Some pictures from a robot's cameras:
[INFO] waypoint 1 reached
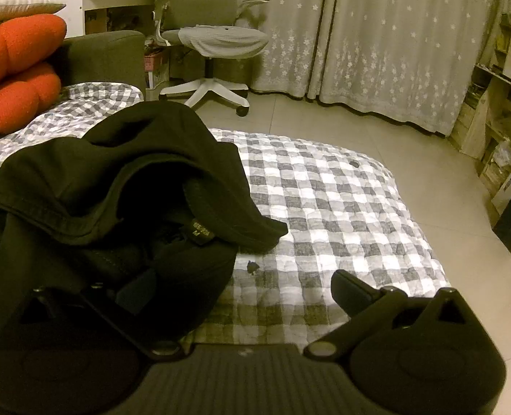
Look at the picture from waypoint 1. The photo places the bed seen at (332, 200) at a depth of 286 millimeters.
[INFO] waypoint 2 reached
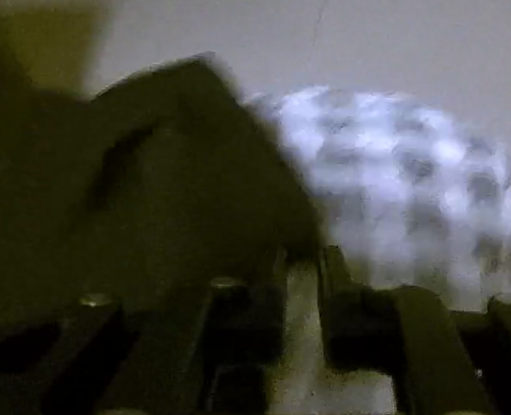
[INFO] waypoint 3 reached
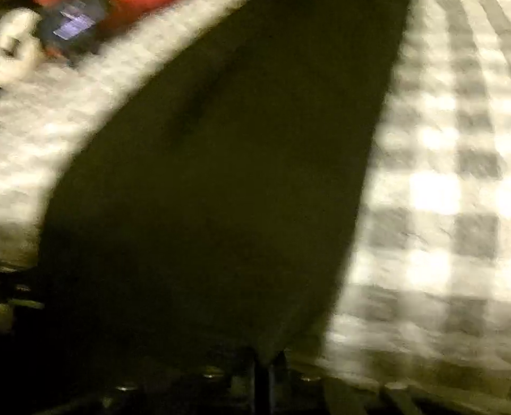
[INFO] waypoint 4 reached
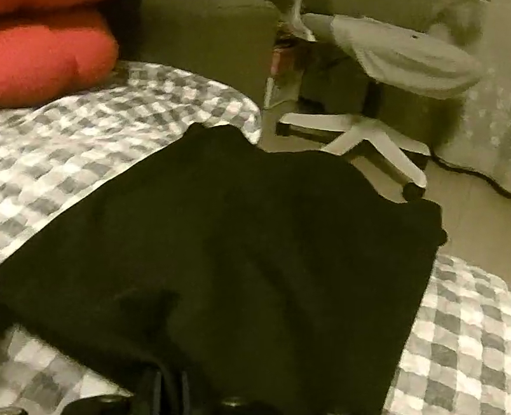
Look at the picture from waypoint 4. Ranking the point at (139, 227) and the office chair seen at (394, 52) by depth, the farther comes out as the office chair seen at (394, 52).
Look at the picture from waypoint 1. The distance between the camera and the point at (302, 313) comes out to 183 millimeters.
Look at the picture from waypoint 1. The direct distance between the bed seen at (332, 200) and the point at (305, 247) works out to 80 millimeters.
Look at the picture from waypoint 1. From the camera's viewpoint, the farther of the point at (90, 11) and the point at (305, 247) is the point at (90, 11).
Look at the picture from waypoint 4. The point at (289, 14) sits 1495 millimeters from the camera.
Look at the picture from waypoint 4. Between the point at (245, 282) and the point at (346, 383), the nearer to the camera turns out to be the point at (346, 383).
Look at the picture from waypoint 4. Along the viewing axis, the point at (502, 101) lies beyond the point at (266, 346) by 1332 millimeters.
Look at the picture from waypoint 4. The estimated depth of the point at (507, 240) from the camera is 1343 millimeters.
